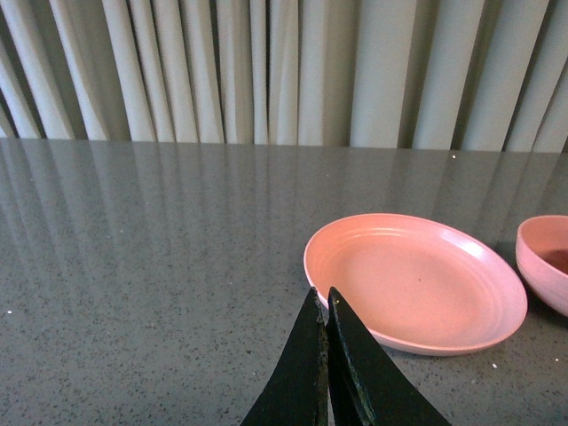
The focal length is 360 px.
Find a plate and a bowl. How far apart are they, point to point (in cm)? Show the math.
Plate: pixel (429, 288), depth: about 33.7 cm
Bowl: pixel (543, 234), depth: about 36.2 cm
Difference across the image: about 13.9 cm
Depth difference = 36.2 - 33.7 = 2.5 cm
Distance = sqrt(difference across the image^2 + depth difference^2) = sqrt(13.9^2 + 2.5^2) = 14.1 cm
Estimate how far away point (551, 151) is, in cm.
71.9
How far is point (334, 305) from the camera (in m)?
0.088
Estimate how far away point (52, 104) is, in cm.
70.2
